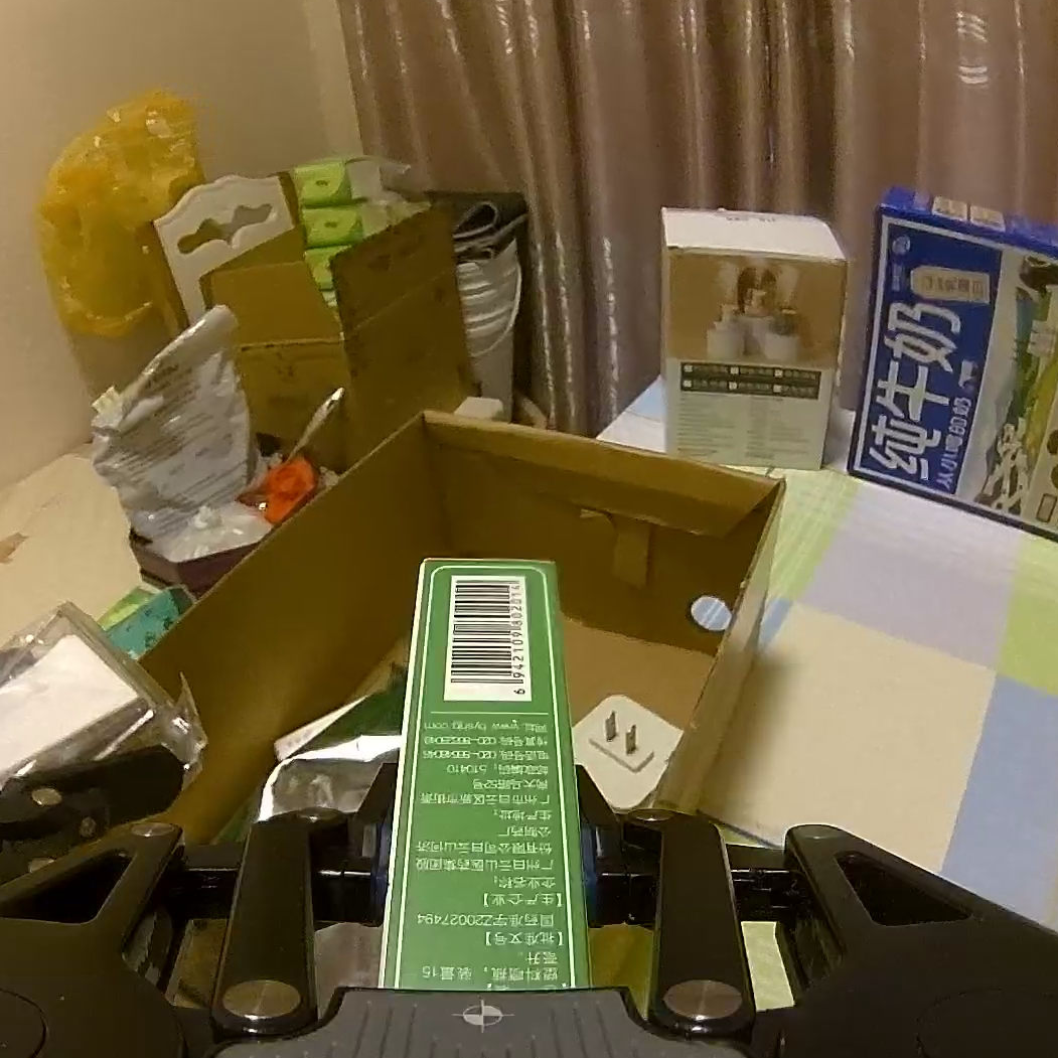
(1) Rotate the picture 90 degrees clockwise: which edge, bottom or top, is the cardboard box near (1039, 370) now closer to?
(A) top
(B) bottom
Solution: B
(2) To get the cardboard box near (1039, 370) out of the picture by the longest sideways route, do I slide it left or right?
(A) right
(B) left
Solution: B
